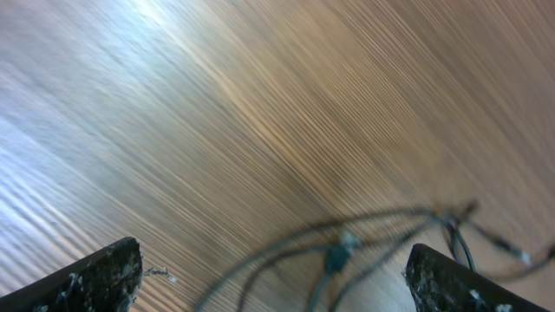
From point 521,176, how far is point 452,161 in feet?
0.242

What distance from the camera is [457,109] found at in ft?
0.738

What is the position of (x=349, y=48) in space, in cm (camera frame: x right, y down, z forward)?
(5.2, -7.8, 20.3)

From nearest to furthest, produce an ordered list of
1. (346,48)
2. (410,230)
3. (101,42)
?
(101,42), (346,48), (410,230)

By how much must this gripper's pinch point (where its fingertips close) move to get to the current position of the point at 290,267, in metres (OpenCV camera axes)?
(0.011, 0.049, 0.115)

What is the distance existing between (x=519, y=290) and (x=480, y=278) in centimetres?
26.9

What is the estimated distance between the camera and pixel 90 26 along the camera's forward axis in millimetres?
170

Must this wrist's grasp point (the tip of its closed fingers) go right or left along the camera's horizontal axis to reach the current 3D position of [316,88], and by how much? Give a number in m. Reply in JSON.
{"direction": "right", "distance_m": 0.029}

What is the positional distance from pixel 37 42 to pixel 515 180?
14.54 inches

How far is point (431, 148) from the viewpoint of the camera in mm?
223

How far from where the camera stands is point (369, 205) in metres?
0.217

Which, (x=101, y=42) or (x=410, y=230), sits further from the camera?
(x=410, y=230)

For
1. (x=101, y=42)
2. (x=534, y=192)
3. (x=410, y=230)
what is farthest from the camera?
(x=534, y=192)

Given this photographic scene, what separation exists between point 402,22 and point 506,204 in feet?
0.592

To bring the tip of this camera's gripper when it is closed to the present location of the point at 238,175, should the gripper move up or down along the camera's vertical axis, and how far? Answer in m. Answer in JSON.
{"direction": "up", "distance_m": 0.021}

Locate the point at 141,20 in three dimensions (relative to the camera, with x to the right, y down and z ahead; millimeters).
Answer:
(-85, -86, 175)

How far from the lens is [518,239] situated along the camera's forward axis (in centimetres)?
24.9

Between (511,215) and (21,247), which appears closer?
(21,247)

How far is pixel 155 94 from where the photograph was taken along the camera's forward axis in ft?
0.593

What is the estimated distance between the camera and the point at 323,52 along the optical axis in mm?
199

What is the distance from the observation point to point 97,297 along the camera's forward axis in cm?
7.6

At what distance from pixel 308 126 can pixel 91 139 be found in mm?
142

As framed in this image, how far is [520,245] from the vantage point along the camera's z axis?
0.821ft

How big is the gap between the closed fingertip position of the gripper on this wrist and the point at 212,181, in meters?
0.108

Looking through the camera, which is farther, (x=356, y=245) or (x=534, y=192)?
(x=534, y=192)

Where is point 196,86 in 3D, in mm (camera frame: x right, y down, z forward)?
(-54, -46, 185)

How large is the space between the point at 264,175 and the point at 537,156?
24.2 centimetres
